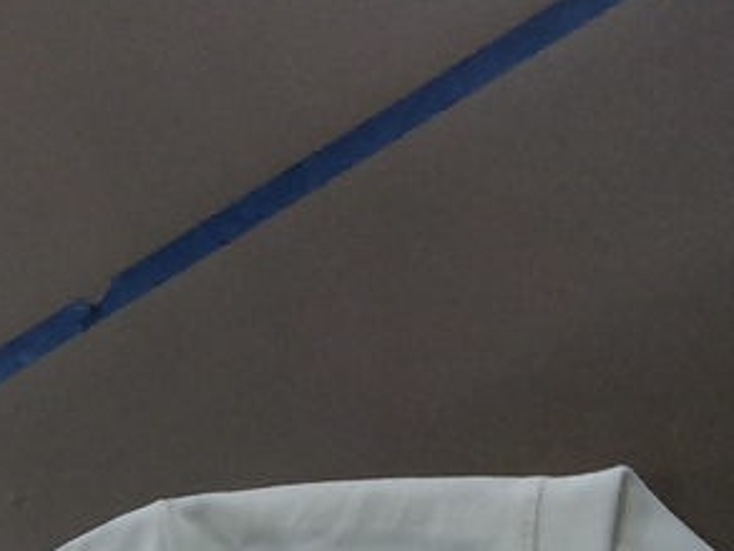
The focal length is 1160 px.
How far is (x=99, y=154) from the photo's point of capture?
0.366 metres

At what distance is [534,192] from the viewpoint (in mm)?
319

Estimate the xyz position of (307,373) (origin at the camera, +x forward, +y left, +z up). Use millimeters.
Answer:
(330, 17, -28)

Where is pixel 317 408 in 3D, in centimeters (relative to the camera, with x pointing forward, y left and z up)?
(32.7, 1.4, -3.8)

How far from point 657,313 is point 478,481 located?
65 mm

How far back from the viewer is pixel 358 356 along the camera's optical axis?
32.6cm

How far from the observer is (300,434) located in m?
0.327

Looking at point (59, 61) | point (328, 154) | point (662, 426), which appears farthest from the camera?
point (59, 61)

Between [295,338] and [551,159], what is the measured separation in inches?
3.46

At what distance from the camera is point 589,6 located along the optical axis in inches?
12.71

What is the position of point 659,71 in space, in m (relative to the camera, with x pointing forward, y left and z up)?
(0.314, -0.079, 0.054)

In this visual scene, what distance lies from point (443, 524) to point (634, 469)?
53 mm

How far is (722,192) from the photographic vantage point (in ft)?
0.992

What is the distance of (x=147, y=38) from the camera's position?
36.9 cm

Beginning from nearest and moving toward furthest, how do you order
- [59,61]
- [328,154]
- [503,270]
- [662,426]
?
[662,426], [503,270], [328,154], [59,61]

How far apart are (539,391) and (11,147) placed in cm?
18.7

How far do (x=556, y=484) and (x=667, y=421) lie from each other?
33 millimetres

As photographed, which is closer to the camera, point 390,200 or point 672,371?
point 672,371

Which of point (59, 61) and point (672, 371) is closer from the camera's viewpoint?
point (672, 371)

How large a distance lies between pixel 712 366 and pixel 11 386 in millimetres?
207

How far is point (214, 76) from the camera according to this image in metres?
0.359

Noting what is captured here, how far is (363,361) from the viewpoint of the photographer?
12.83 inches

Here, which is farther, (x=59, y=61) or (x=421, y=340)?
(x=59, y=61)
